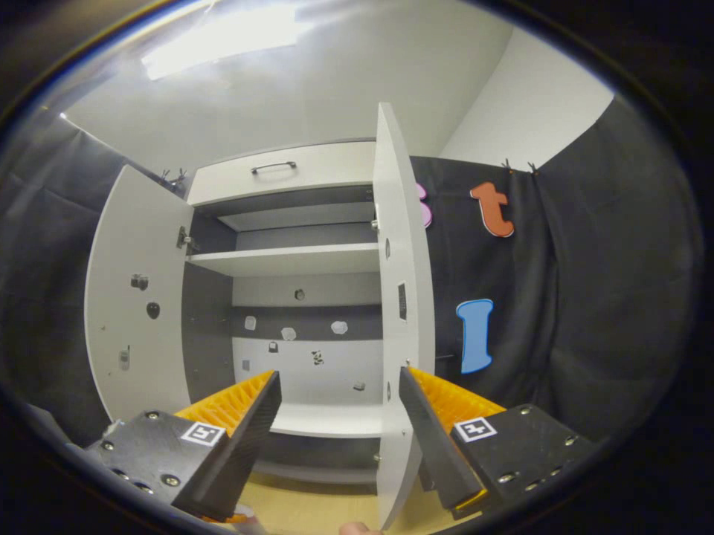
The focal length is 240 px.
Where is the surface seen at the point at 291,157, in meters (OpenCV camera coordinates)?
(-0.156, -0.311, 0.517)

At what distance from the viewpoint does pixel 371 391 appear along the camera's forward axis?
64.9 cm

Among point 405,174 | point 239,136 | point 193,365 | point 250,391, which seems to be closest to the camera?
point 250,391

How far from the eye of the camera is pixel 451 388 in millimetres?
107

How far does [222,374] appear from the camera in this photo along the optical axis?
0.564 metres

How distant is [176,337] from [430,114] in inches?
85.25

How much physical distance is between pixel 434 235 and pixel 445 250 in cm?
6.8

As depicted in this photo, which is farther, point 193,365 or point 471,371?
point 471,371

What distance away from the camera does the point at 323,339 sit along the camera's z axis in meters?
0.698

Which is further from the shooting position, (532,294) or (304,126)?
(304,126)

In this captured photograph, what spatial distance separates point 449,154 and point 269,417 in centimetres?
227.3

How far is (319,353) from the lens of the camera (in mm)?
687

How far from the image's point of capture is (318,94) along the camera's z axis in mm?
1263

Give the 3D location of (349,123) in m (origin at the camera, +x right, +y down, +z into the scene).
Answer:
(-0.030, -1.320, 1.598)

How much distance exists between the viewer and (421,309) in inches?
6.60

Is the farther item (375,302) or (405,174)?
(375,302)

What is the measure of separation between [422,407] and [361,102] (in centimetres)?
194.8

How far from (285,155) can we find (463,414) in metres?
0.635

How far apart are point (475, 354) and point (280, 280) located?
2.363ft

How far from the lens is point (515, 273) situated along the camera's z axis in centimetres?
74.3

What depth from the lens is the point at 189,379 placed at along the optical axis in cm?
40.0

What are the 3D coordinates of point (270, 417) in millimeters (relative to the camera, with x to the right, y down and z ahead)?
(-48, 98, 104)

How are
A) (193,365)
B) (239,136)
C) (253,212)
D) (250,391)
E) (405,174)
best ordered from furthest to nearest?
(239,136)
(253,212)
(193,365)
(405,174)
(250,391)
